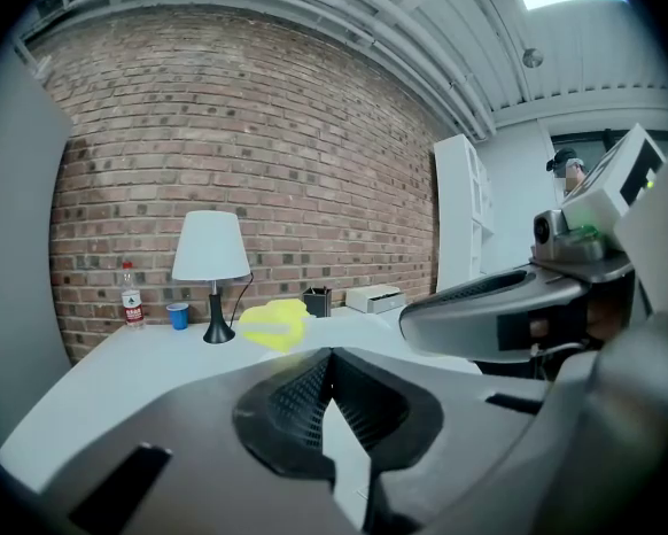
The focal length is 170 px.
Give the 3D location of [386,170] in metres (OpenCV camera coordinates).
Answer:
(0.317, -0.580, 0.940)

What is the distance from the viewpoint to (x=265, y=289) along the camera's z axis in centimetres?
64.4

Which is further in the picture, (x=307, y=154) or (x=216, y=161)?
(x=307, y=154)

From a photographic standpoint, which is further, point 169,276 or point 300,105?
point 300,105

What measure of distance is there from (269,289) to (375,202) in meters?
0.71

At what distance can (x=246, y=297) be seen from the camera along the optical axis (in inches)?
23.84

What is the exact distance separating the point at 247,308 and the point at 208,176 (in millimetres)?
509

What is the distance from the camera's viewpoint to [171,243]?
1.475ft

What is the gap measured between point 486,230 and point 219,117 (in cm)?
208.6

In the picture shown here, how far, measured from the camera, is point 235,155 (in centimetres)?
52.6

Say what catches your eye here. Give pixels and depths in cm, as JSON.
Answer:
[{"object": "cup", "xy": [178, 316], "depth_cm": 43.1}]

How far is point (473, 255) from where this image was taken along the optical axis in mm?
1054

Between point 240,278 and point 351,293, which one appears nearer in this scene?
point 240,278

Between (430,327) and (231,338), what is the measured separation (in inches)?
21.11

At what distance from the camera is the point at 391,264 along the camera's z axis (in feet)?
3.35

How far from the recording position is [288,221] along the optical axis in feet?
2.19

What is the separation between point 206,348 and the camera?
382mm

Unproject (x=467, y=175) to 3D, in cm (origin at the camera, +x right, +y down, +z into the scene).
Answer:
(94.9, -64.3, 96.8)
